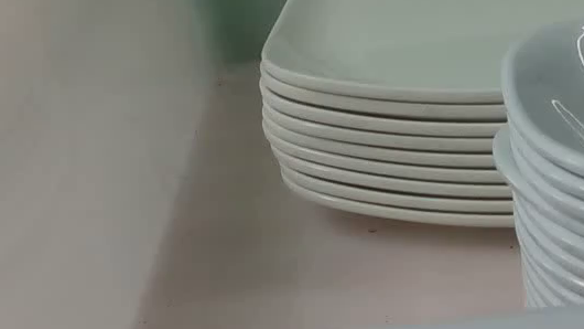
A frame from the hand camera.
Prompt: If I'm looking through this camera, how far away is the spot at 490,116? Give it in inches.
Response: 14.7 in.

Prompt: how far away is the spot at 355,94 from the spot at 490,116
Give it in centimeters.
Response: 5.3 cm.

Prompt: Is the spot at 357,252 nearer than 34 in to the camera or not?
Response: Yes.

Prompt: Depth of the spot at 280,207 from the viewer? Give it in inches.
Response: 18.9 in.

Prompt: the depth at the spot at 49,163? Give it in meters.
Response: 0.387 m.

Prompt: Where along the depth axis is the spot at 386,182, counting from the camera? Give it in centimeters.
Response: 40.3 cm.

